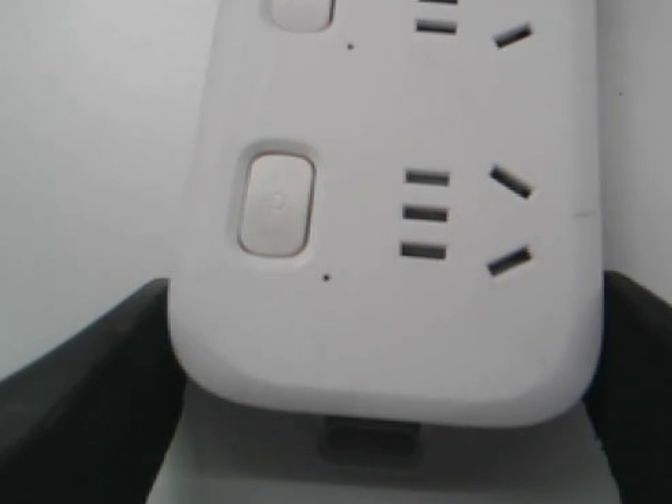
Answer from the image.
Operator: From end to end, how long is the switch @ (277, 203)? I need it in cm.
Robot: 1.6 cm
Operator: From where this photo was taken, how far away is the power strip @ (390, 251)?
Options: 9.8 cm | 13.8 cm
Robot: 9.8 cm
